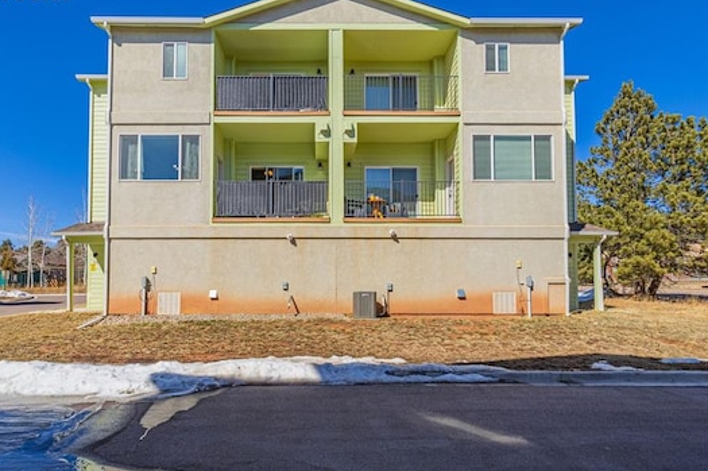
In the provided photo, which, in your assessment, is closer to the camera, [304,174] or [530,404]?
[530,404]

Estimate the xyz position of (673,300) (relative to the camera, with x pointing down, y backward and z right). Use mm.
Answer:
(2914, -23912, 14356)

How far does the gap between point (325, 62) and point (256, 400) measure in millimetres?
13437

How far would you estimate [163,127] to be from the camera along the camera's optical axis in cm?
1526

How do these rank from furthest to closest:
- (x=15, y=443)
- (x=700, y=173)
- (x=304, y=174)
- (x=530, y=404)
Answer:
(x=700, y=173)
(x=304, y=174)
(x=530, y=404)
(x=15, y=443)

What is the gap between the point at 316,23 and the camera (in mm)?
15975

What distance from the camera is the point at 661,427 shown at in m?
5.84

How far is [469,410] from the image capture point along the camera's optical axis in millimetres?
6402

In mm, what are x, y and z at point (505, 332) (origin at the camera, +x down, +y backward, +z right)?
(2326, -12589, 3608)

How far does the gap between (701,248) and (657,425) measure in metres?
20.7

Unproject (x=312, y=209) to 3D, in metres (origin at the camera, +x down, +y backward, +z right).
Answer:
(-0.78, -15.94, -1.29)

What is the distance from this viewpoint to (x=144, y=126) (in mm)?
15203

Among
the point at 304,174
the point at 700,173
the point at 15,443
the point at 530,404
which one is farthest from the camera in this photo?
the point at 700,173

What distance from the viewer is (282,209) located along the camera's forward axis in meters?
15.8

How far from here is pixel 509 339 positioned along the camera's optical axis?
38.7 ft

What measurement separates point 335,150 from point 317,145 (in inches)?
31.4

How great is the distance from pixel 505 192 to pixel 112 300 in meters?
11.8

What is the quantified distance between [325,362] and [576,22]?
42.3ft

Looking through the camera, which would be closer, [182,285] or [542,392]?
[542,392]

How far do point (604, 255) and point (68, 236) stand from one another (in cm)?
2295

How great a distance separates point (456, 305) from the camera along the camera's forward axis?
1521cm

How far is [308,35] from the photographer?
53.1ft

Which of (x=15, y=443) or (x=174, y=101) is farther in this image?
(x=174, y=101)
